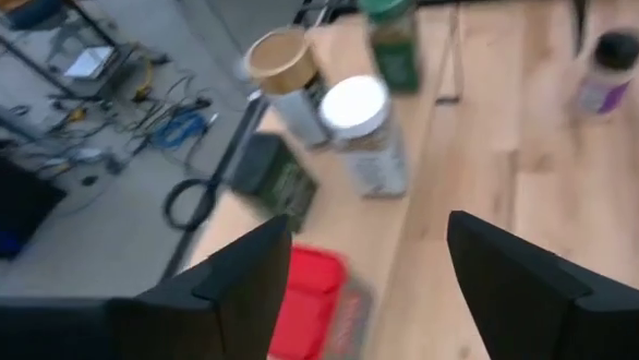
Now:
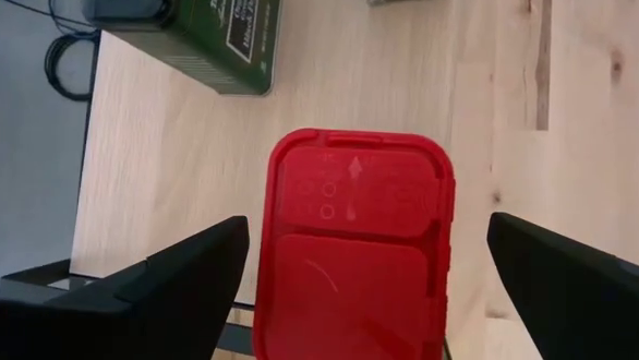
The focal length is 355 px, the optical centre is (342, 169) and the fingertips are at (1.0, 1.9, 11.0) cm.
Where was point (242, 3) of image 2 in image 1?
[291, 192]
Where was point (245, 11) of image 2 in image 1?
[292, 195]
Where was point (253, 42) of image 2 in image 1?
[295, 207]
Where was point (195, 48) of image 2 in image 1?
[265, 206]
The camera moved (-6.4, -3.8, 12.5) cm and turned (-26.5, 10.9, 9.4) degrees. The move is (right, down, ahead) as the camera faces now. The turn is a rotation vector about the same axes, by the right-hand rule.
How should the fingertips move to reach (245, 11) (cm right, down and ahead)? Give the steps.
In image 1: (292, 195)
Lens distortion: small
With the camera's turn undone = (292, 195) rotated by (26.5, -10.9, -9.4) degrees = (204, 36)
Parallax in x = 204 − 245 = -41 px
Pixels from centre = 204 − 342 = -138 px
Depth = (focal length × move right − pixels from centre × move ahead) ÷ parallax = (355 × (-6.4) − (-138) × 12.5) ÷ (-41) = (-2272 − (-1725)) ÷ (-41) = -547 ÷ (-41) = 13.3 cm
Right of the camera = (x − centre x) × depth ÷ focal length = (245 − 342) × 13.3 ÷ 355 = -3.6 cm
Down from the camera = (y − centre y) × depth ÷ focal length = (11 − 169) × 13.3 ÷ 355 = -5.9 cm
Offset = (right, down, depth) − fingertips = (-3.6, -5.9, 13.3) − (1.0, 1.9, 11.0) = (-4.6, -7.8, 2.3) cm
Between the fingers? no
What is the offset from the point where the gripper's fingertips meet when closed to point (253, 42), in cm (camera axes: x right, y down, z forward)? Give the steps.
In image 1: (295, 207)
Lens distortion: small
With the camera's turn undone = (295, 207) rotated by (26.5, -10.9, -9.4) degrees = (211, 50)
Parallax in x = 211 − 253 = -42 px
Pixels from centre = 211 − 342 = -131 px
Depth = (focal length × move right − pixels from centre × move ahead) ÷ parallax = (355 × (-6.4) − (-131) × 12.5) ÷ (-42) = (-2272 − (-1637.5)) ÷ (-42) = -634.5 ÷ (-42) = 15.1 cm
Right of the camera = (x − centre x) × depth ÷ focal length = (253 − 342) × 15.1 ÷ 355 = -3.8 cm
Down from the camera = (y − centre y) × depth ÷ focal length = (42 − 169) × 15.1 ÷ 355 = -5.4 cm
Offset = (right, down, depth) − fingertips = (-3.8, -5.4, 15.1) − (1.0, 1.9, 11.0) = (-4.8, -7.3, 4.1) cm
Between the fingers? no
